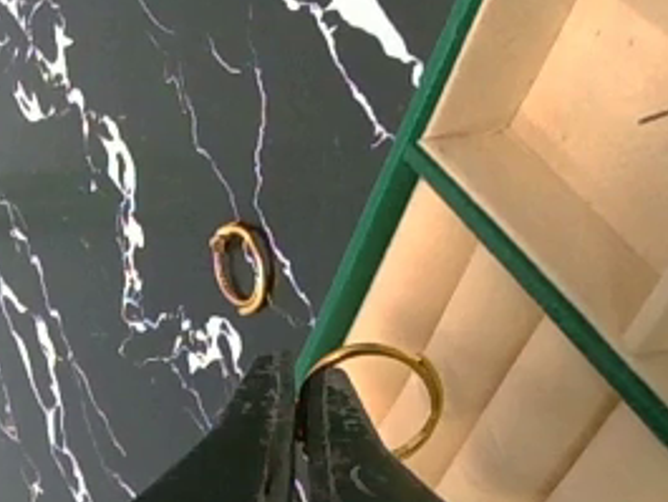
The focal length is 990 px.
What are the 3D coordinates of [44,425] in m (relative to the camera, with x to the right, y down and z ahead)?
(-0.114, 0.069, 0.385)

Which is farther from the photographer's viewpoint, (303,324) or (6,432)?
(6,432)

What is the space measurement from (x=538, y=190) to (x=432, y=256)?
0.066 ft

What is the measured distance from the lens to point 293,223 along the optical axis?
0.225 metres

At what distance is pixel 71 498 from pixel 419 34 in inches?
10.23

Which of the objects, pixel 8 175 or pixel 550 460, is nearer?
pixel 550 460

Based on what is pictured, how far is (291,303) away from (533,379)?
3.69 inches

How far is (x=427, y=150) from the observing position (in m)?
0.152

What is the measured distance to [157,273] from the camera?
284 mm

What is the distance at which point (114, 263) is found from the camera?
0.309 m

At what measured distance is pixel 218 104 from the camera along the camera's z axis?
0.245 meters

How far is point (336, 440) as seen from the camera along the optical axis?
0.363ft

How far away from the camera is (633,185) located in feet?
0.473

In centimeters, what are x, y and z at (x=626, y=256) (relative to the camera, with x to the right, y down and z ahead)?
(4.2, 0.1, 14.3)

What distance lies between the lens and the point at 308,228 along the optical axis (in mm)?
220

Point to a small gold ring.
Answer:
(402, 369)

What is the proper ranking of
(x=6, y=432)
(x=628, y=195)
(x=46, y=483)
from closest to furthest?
(x=628, y=195) < (x=46, y=483) < (x=6, y=432)

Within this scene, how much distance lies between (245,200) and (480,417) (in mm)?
102
